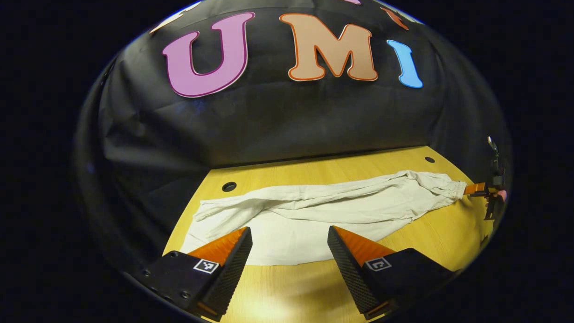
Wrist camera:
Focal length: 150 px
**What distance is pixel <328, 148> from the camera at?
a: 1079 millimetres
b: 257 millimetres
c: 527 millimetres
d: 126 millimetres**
c

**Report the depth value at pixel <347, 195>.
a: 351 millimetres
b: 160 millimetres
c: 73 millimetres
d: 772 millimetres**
a

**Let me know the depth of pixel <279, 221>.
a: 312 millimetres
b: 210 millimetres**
a

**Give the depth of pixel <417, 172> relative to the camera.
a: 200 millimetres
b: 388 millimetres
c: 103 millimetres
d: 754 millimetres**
b

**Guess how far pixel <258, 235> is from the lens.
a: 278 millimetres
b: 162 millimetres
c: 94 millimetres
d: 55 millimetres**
a

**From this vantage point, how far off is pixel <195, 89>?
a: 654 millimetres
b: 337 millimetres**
b

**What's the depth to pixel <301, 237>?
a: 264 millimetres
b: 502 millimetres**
a

